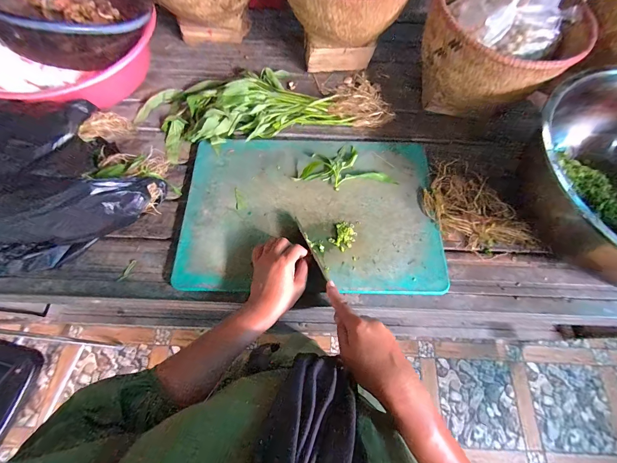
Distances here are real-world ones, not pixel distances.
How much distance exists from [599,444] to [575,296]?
1.381 m

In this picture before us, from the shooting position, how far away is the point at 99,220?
1.344 feet

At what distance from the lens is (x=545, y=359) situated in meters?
1.285

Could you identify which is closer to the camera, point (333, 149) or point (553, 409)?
point (333, 149)

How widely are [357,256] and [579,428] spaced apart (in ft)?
5.164

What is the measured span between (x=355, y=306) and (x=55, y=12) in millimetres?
816

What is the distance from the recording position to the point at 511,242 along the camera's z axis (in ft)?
1.593

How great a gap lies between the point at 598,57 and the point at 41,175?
37.24 inches

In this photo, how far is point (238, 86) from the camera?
0.560 metres

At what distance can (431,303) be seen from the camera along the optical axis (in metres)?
0.451

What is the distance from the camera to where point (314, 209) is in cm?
49.5

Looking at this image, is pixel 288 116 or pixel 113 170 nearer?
pixel 113 170

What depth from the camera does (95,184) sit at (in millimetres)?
396

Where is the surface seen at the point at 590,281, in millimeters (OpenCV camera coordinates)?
(475, 84, 466)

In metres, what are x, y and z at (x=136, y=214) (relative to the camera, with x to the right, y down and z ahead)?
(-0.271, -0.027, 0.436)

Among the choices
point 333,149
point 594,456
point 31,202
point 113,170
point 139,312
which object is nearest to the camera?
point 31,202

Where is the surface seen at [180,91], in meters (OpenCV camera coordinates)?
(-0.284, -0.311, 0.614)

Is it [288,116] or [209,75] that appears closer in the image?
[288,116]

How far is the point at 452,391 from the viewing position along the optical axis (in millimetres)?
1226

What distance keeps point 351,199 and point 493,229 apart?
249mm

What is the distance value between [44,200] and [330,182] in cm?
43.4

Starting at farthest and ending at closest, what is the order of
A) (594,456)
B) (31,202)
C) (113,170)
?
1. (594,456)
2. (113,170)
3. (31,202)

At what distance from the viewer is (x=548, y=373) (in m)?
1.274
